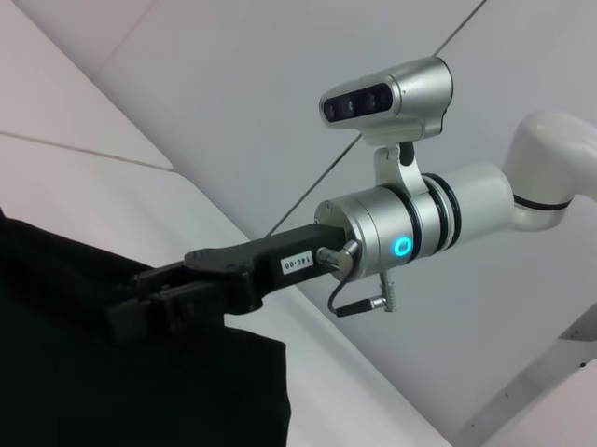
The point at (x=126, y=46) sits 90.2cm from the camera.
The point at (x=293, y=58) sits 84.5cm from the camera.
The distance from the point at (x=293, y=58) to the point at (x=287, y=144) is 12.7cm.
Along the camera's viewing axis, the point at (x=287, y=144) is 85.5cm out.
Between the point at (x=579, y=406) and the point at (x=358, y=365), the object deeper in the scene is the point at (x=579, y=406).
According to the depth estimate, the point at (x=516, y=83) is 77.9cm from the camera.
